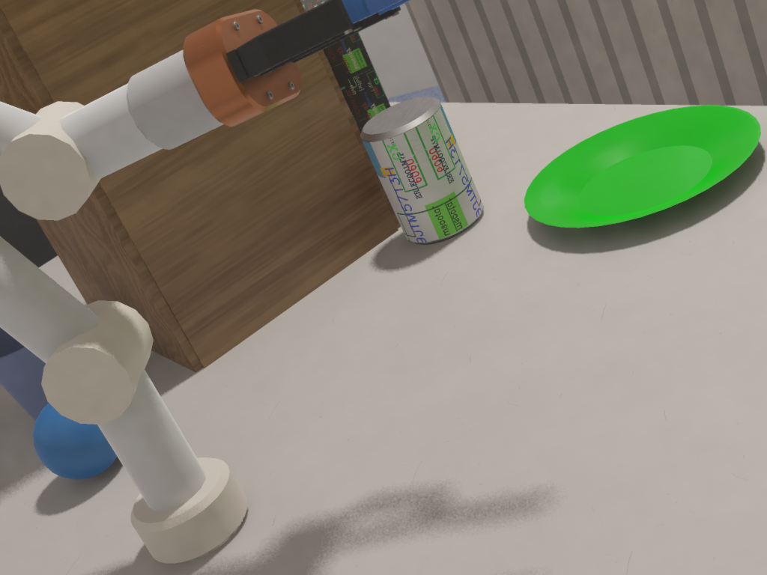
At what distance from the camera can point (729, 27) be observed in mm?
1285

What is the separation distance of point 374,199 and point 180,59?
16.92 inches

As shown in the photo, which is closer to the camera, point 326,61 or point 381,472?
point 381,472

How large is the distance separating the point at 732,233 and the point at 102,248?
20.16 inches

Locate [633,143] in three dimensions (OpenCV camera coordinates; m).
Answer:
(0.214, -0.124, 1.020)

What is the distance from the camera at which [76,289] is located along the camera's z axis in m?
1.320

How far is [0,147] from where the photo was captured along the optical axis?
68.5 cm

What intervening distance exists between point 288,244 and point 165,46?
0.650ft

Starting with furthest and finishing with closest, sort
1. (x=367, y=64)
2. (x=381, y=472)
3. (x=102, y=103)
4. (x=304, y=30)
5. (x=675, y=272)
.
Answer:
(x=367, y=64)
(x=675, y=272)
(x=381, y=472)
(x=102, y=103)
(x=304, y=30)

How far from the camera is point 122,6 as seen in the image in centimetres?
91.9

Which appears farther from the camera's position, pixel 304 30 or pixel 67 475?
pixel 67 475

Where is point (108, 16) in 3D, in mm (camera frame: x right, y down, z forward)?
(-211, -208, 914)

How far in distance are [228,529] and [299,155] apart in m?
0.377

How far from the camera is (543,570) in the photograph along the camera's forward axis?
2.032ft

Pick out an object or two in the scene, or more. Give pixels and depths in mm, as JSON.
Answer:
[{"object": "plate", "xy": [642, 166], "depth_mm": 986}]

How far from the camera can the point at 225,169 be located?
3.238 feet

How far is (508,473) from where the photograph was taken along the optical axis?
0.704m

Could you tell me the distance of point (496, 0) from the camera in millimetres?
1555
